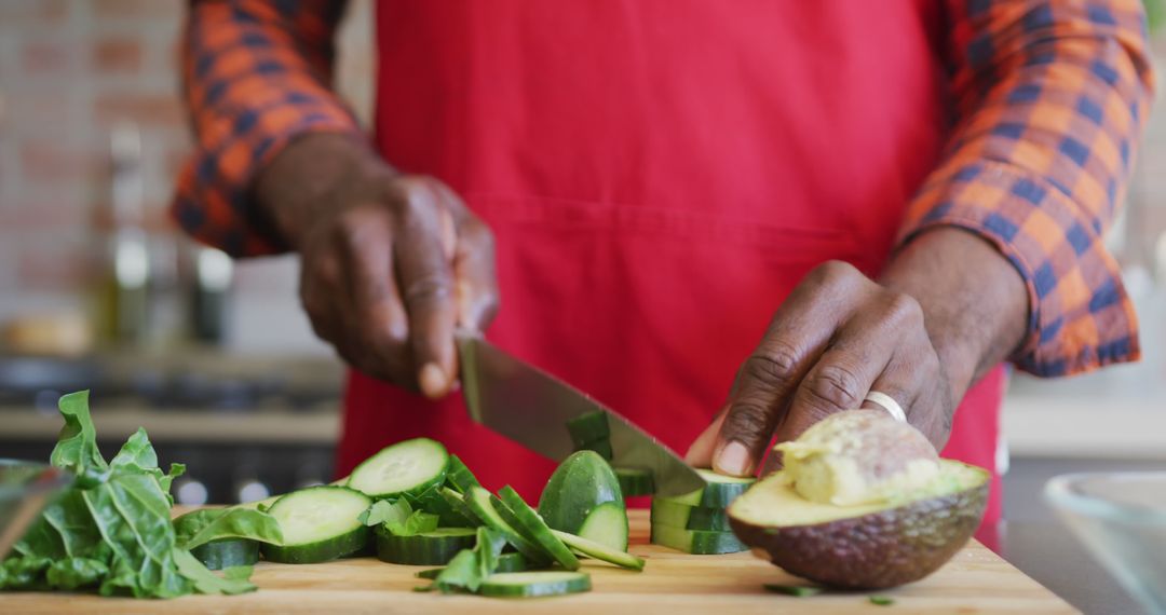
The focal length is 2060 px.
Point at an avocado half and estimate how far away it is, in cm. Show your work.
Position in the image: (862, 529)
Opposite edges: (741, 538), (980, 517)
Apparent size = √((980 − 741)² + (538 − 517)²) = 240 px
Actual size ≈ 9.6 cm
Depth = focal length × actual size / apparent size = 2060 × 9.6 / 240 = 82.4 cm
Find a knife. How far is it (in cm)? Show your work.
Position in the image: (550, 414)
Opposite edges: (461, 366), (701, 487)
Apparent size = √((701 − 461)² + (487 − 366)²) = 269 px
Actual size ≈ 13.9 cm
Depth = focal length × actual size / apparent size = 2060 × 13.9 / 269 = 106.4 cm
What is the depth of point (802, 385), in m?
0.923
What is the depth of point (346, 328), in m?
1.119
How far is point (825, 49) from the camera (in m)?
1.190
